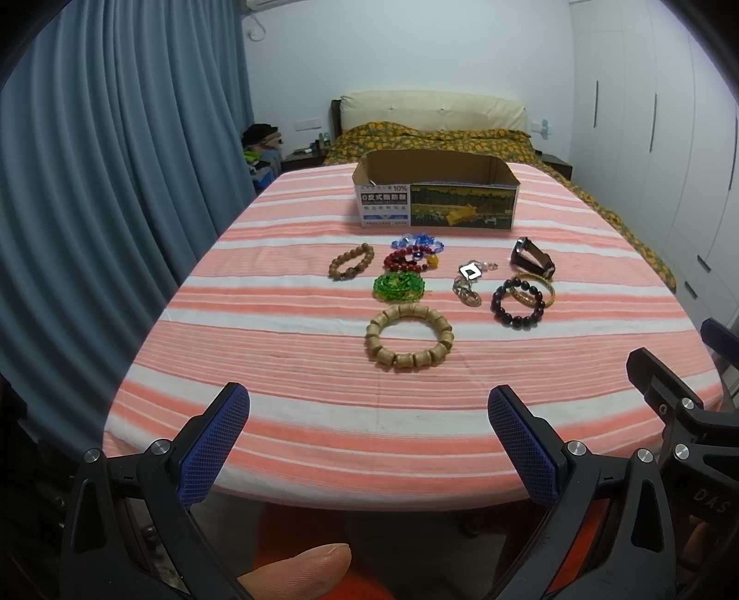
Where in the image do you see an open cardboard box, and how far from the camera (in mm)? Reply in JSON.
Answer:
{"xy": [437, 194], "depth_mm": 428}

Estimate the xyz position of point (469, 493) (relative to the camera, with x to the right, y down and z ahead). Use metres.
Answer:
(0.079, 0.143, 0.173)

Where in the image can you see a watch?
[532, 259]

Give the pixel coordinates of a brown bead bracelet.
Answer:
(351,262)

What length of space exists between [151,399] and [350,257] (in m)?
0.335

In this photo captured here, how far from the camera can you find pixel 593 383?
221 millimetres

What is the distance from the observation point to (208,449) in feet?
0.233

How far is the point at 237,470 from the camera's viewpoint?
19.9cm

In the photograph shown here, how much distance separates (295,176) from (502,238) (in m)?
0.642

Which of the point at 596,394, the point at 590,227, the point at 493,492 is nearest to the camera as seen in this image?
the point at 493,492

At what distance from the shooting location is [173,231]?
128.3 cm

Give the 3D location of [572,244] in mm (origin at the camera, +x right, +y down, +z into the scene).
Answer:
(373, -111, 411)

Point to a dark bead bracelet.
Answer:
(516, 305)

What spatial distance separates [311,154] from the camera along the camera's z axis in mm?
2256

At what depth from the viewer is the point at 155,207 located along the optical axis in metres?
1.111

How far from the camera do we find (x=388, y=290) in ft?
1.122

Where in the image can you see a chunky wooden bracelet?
(409, 343)

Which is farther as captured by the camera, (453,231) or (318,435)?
(453,231)

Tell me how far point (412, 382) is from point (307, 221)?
15.31 inches

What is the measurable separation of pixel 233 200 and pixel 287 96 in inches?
48.68

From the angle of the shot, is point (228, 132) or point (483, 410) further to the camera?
point (228, 132)

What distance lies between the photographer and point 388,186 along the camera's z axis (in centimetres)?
43.0

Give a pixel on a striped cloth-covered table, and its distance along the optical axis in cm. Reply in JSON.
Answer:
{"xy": [287, 369], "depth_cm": 27.8}
